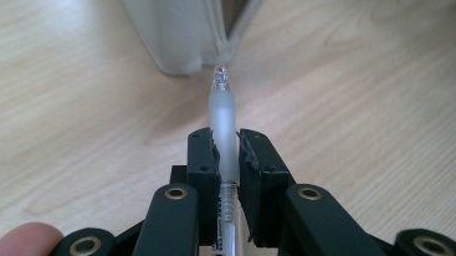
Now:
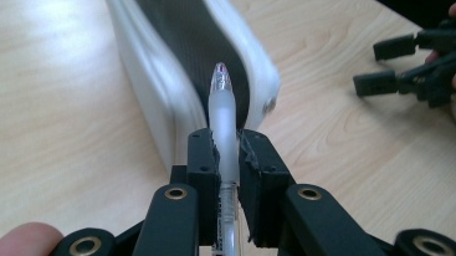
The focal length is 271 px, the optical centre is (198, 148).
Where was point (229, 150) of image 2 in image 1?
moved
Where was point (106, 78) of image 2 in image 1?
out of view
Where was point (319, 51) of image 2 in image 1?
out of view
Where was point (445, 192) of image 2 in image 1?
out of view
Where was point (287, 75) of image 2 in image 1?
out of view
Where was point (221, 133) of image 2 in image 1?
moved
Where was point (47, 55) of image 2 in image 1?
out of view
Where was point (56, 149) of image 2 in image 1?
out of view
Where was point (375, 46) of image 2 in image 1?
out of view
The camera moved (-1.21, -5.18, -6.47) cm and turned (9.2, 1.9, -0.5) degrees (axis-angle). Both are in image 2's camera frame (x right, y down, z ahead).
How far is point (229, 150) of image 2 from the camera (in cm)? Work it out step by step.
Same point in image 1: it moved, so can't triangulate
Depth ≈ 9.7 cm
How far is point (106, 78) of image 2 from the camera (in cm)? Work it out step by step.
Same point in image 1: out of view, so can't triangulate
Depth ≈ 27.5 cm
